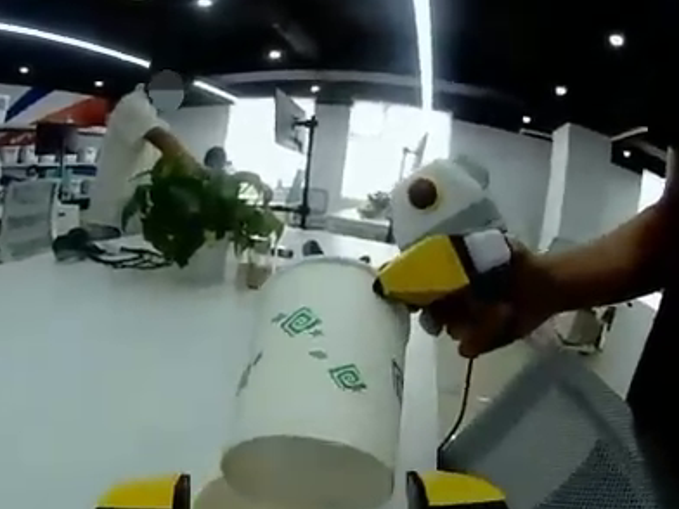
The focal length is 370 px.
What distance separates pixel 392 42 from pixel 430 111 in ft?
5.58

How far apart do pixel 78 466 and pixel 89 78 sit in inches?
256.07

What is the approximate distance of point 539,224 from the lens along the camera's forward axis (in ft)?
17.17

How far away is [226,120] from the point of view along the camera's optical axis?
5.93 metres

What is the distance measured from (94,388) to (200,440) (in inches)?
6.62

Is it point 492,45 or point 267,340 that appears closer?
point 267,340

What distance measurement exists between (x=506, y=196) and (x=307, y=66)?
3.65m

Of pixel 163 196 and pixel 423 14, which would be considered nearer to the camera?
pixel 163 196

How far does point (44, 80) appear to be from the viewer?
3.81 m

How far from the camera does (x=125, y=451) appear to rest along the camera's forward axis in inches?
10.78

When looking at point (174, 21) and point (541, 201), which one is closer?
point (174, 21)

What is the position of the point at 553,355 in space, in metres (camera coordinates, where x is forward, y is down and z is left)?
(0.305, 0.090, -0.212)

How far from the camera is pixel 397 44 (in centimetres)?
416.4

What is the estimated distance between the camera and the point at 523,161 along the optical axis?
17.375 feet

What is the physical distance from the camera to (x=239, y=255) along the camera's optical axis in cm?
93.3

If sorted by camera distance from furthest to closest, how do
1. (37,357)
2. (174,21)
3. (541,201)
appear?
1. (541,201)
2. (174,21)
3. (37,357)

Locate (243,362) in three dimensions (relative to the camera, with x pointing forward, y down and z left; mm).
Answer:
(505, 157, 139)

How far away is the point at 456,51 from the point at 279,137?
3.09 metres

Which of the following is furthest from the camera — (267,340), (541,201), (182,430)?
(541,201)

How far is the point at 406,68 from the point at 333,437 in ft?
18.59

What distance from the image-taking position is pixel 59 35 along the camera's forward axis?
256.1cm

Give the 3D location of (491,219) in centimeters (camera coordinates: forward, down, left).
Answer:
(24.1, -2.7, -10.6)

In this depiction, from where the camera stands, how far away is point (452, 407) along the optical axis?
1.92 m
